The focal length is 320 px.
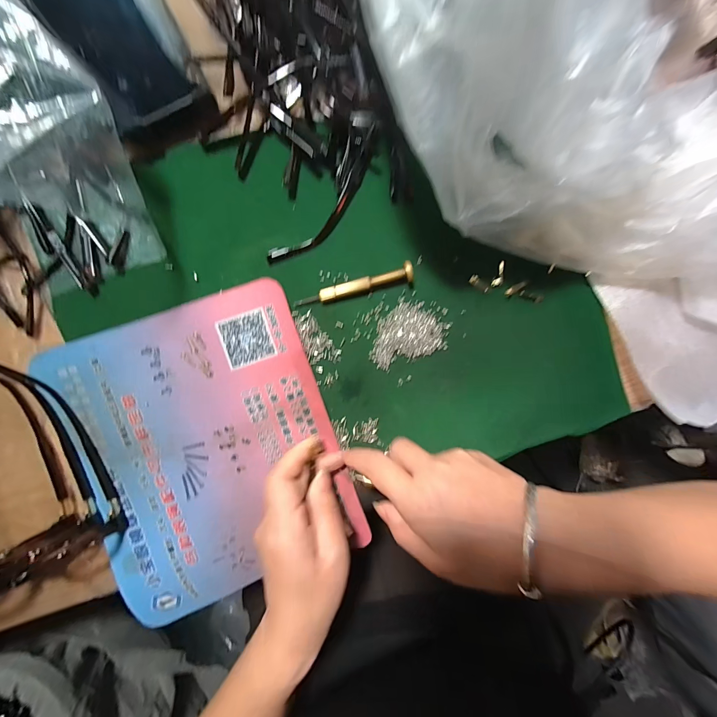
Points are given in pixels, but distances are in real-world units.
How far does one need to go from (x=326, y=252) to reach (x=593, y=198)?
6.97 inches

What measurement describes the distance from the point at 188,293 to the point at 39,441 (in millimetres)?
156

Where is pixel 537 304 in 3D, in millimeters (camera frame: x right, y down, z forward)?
(150, -45, 264)

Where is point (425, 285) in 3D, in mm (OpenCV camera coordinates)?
(55, -60, 257)

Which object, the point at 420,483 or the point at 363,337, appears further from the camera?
the point at 363,337

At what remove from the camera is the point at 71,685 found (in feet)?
1.22

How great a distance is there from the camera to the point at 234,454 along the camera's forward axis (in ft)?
0.82

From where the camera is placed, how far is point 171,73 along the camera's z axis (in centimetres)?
21.5

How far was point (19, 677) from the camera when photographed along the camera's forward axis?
0.35m

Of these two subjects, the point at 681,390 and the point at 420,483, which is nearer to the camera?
the point at 420,483

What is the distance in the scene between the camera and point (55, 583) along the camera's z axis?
24.8 centimetres

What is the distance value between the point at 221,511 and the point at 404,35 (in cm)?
31.6

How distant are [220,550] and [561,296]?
34.8cm

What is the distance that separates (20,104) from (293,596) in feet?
1.03

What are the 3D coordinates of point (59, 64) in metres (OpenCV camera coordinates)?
(-0.166, -0.164, 0.176)

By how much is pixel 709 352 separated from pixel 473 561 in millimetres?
263

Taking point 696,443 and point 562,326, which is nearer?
point 562,326

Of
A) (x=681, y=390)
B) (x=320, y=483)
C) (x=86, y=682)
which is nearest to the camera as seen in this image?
(x=320, y=483)

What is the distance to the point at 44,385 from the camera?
0.772 feet

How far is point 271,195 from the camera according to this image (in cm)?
24.7

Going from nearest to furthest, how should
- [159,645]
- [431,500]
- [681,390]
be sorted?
[431,500] < [681,390] < [159,645]

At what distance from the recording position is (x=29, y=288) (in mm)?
233

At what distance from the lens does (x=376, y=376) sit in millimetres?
260
